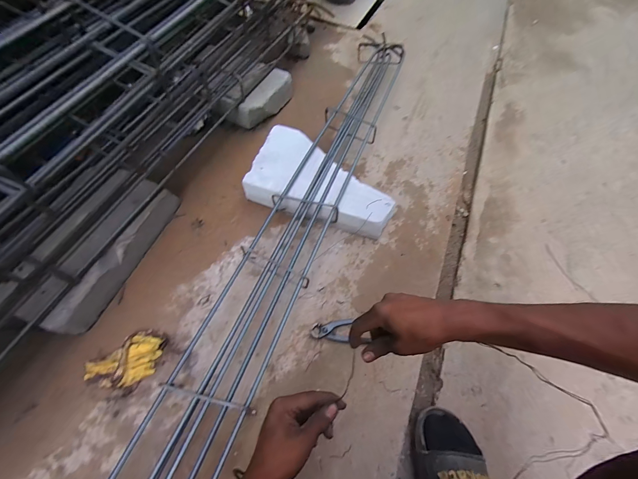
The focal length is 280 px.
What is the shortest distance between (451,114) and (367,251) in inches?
23.65

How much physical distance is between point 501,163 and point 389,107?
1.264 feet

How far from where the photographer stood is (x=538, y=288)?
645 mm

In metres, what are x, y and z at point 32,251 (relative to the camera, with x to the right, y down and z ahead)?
(-0.545, 0.022, 0.530)

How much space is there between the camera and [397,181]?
76.9cm

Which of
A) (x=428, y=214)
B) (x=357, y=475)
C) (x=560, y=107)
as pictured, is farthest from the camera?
(x=560, y=107)

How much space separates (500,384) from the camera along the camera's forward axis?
1.762 feet

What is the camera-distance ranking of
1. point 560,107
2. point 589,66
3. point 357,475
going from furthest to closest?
1. point 589,66
2. point 560,107
3. point 357,475

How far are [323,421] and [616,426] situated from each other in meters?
0.594

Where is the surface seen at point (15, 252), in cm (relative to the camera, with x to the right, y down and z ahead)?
(-55.3, 2.4, 50.7)

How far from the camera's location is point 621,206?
74.9 cm

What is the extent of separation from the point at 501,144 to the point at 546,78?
444 mm

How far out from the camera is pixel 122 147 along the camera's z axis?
500 millimetres

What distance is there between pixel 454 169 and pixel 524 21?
101.7 cm

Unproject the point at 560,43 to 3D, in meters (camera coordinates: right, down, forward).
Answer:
(0.980, -0.794, 1.130)

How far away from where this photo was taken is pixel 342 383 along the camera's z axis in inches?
20.94

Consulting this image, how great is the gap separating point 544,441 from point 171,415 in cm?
67.0

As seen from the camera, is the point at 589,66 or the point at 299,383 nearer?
the point at 299,383

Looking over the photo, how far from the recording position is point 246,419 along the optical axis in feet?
1.620

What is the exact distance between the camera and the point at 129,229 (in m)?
0.584

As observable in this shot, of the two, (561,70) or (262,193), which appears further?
(561,70)

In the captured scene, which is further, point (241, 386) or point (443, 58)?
point (443, 58)

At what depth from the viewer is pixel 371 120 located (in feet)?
2.372
